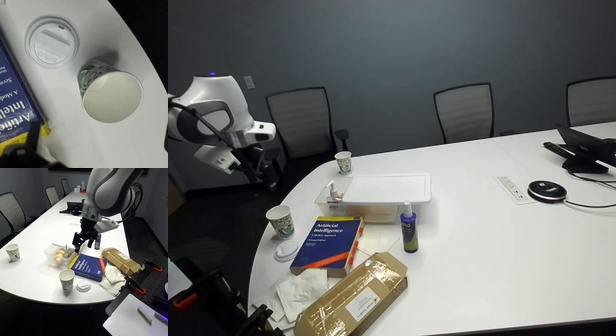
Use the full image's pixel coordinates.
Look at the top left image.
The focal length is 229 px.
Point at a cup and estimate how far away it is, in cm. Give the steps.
Position in the image: (110, 91)
Edges: (96, 120), (117, 69)
Apparent size = sqrt((117 - 96)**2 + (120 - 69)**2) = 55 px
True size ~ 8.0 cm
Distance from the camera = focal length * true size / apparent size = 229 * 8.0 / 55 = 33.3 cm
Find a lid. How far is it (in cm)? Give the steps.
Position in the image: (51, 42)
Edges: (38, 19), (63, 64)
Apparent size = sqrt((63 - 38)**2 + (64 - 19)**2) = 51 px
True size ~ 8.2 cm
Distance from the camera = focal length * true size / apparent size = 229 * 8.2 / 51 = 36.8 cm
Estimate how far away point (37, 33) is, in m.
0.357
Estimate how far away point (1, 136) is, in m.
0.403
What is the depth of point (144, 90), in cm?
44.5
